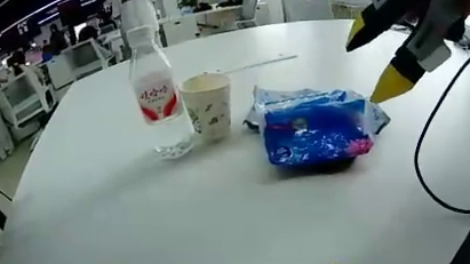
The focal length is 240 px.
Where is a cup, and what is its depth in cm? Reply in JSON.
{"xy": [205, 92], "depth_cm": 28.3}
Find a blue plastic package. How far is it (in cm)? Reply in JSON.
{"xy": [311, 127], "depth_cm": 27.4}
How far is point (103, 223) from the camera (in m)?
0.252
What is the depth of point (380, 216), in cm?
20.5
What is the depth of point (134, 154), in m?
0.350
